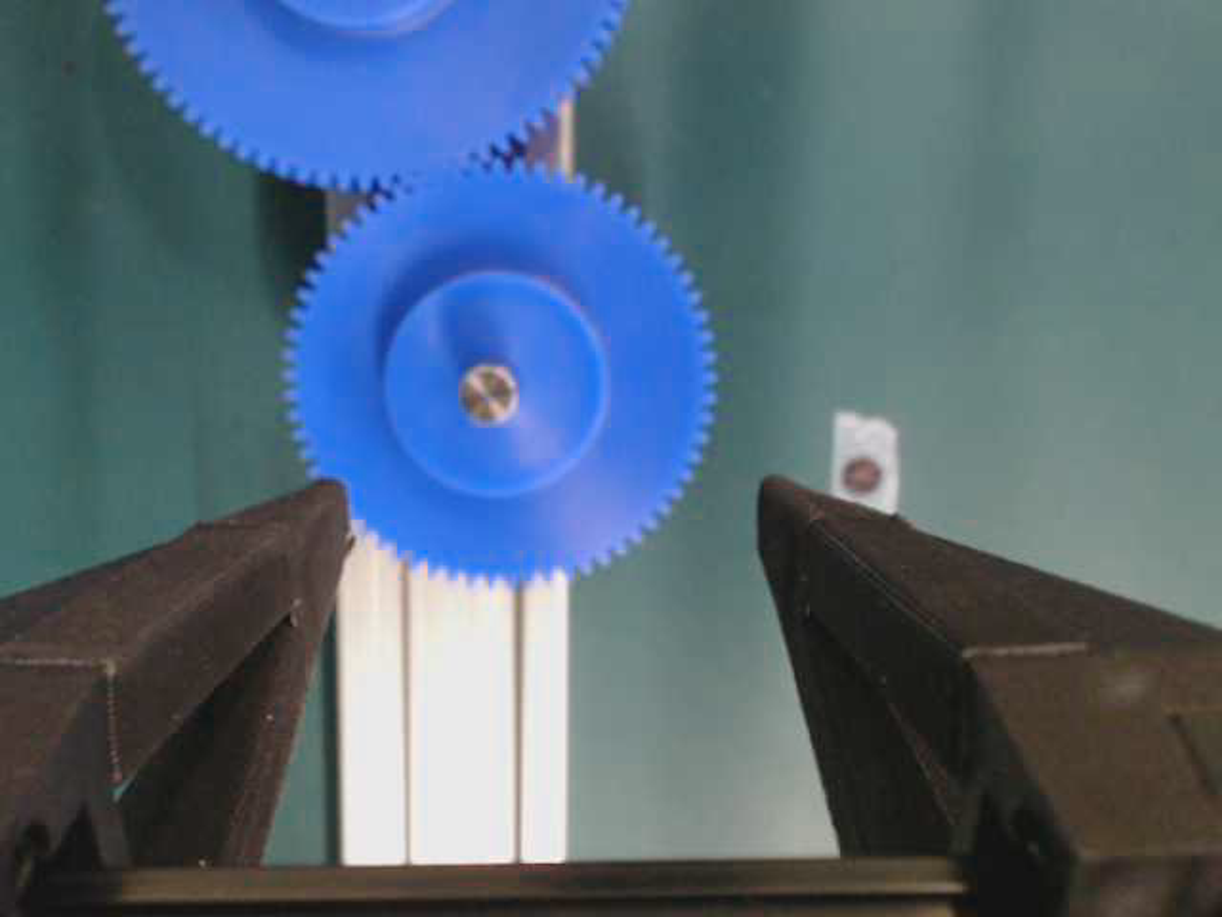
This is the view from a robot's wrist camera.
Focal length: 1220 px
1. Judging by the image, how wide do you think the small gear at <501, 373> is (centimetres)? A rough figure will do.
10 centimetres
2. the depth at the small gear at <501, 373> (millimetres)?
258 millimetres
